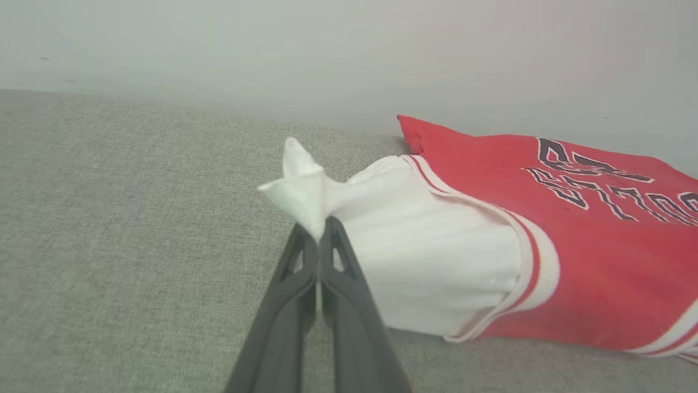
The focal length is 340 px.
Which is nearer to us in this shot, the spot at <54, 367> or the spot at <197, 263>? Tell me briefly. -> The spot at <54, 367>.
Which is closest to the camera between the spot at <205, 171> and the spot at <596, 18>? Answer in a sentence. -> The spot at <205, 171> is closer.
how far between the spot at <205, 171> and the spot at <197, 263>
Tell me briefly. -> Close to 8.1 centimetres.
What's the range from the camera to the spot at <246, 20>? Tell me briefly. -> 37.9 centimetres or so.
